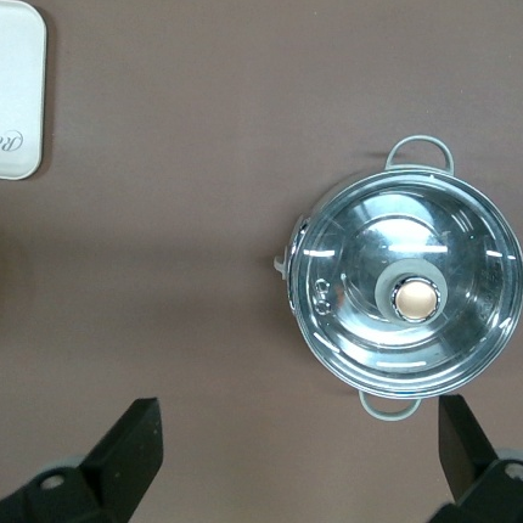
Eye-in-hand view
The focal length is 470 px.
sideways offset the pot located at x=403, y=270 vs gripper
Looks like 0.083 m to the right.
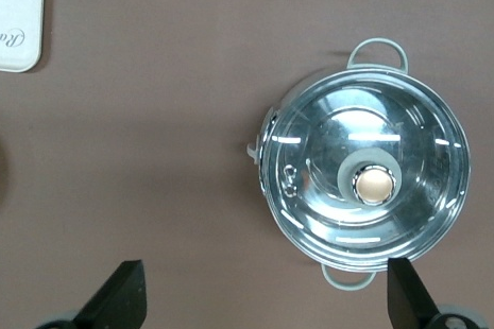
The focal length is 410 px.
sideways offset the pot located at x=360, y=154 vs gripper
Looks like 0.088 m to the right.
